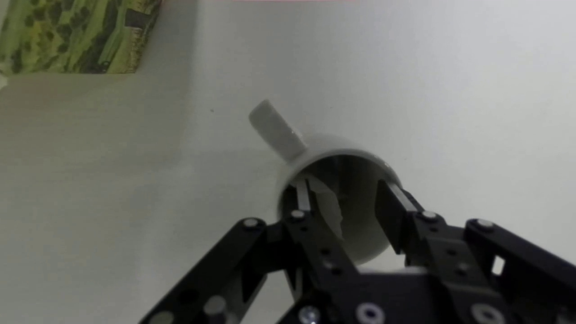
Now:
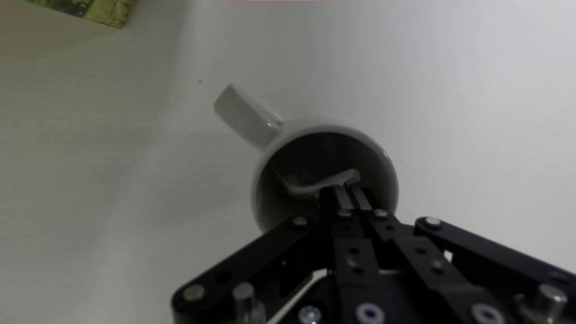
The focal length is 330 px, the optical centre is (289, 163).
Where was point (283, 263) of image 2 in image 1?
on the gripper
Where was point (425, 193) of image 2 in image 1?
[428, 189]
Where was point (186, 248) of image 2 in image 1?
hidden
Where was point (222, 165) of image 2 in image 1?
[238, 185]
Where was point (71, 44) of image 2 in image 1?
[88, 91]
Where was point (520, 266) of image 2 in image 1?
on the gripper
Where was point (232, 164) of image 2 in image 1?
[247, 183]
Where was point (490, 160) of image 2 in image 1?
[483, 153]
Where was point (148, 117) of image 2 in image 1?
[166, 149]
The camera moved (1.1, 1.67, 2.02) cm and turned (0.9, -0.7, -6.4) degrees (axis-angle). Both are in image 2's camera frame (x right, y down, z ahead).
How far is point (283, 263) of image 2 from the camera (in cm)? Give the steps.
Same point in image 1: it moves with the camera, so can't triangulate
Depth by eye: about 10.8 cm
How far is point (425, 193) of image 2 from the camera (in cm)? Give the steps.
Same point in image 1: (428, 189)
Lens distortion: small
With the camera's turn undone = (428, 189) rotated by (-0.9, 0.7, 6.4) degrees = (429, 210)
Shift in y = 210 - 193 = 17 px
Pixels from centre = 210 - 163 = 47 px
Depth = (focal length * move down - pixels from centre * move ahead) / shift = (330 * 1.67 - 47 * 2.02) / 17 = (551.1 - 94.94) / 17 = 456.16 / 17 = 26.8 cm
